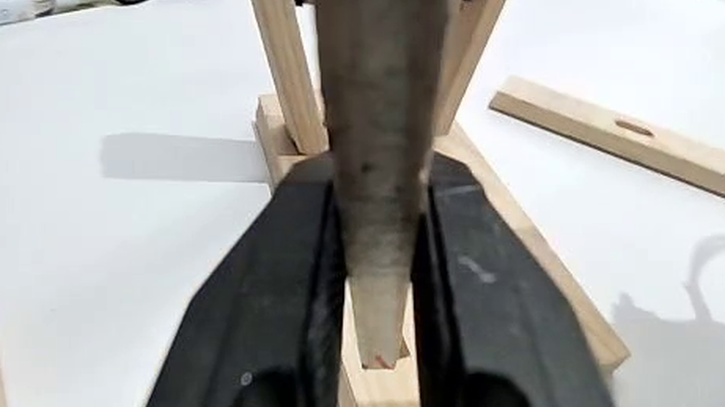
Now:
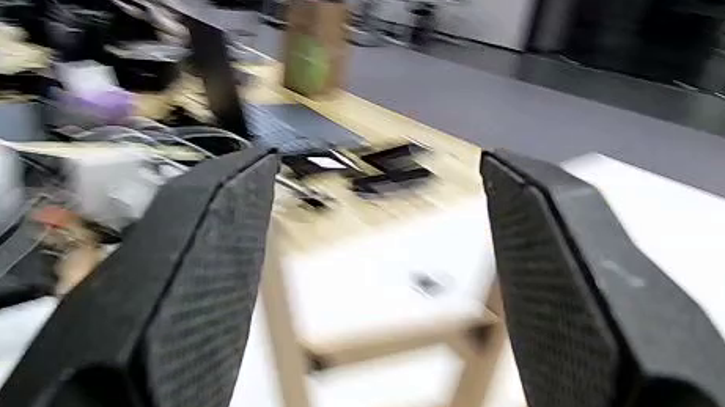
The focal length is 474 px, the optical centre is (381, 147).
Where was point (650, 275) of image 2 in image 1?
on the gripper
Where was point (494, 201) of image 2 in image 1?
on the gripper
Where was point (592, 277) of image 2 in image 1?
on the gripper
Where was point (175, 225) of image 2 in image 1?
on the gripper
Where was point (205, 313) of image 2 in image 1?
on the gripper
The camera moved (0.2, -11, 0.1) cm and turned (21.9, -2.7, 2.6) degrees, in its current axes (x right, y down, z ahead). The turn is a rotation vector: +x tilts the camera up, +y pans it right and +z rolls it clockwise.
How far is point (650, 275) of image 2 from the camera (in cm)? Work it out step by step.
In image 1: it moves with the camera, so can't triangulate
Estimated depth: about 6.1 cm
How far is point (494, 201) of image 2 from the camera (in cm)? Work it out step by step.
In image 1: it moves with the camera, so can't triangulate
Estimated depth: about 9.3 cm
